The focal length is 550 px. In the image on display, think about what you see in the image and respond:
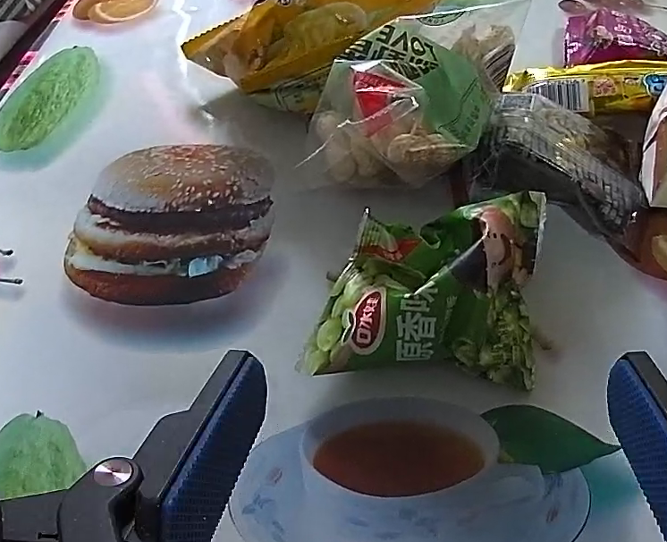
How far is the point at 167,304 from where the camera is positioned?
8.01 inches

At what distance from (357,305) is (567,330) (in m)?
0.08

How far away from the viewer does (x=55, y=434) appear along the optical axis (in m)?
0.18

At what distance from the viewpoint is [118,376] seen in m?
0.19

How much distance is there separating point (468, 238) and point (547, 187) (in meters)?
0.05

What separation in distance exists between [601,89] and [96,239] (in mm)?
231

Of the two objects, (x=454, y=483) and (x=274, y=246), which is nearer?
(x=454, y=483)

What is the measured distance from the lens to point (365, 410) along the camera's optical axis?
175 mm

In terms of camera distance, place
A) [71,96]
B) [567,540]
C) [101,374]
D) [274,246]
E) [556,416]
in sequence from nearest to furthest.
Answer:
[567,540], [556,416], [101,374], [274,246], [71,96]

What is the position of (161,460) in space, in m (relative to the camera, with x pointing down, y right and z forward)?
(0.032, -0.030, 0.085)

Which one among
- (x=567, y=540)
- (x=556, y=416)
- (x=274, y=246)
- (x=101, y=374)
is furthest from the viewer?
(x=274, y=246)

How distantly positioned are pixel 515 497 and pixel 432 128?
12.7cm

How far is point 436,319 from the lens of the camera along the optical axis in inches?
6.21

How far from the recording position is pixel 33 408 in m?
0.18

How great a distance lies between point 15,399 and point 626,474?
0.723ft

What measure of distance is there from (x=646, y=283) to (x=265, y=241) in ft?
0.49

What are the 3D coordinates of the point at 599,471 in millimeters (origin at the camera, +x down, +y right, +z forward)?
(66, 82, 153)

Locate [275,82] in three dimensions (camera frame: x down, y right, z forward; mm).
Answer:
(-78, -26, 221)

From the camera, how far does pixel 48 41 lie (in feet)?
1.06

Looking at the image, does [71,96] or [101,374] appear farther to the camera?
[71,96]

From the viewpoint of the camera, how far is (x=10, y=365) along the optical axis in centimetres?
19.4

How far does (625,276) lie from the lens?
0.19 metres

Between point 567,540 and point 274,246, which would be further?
point 274,246
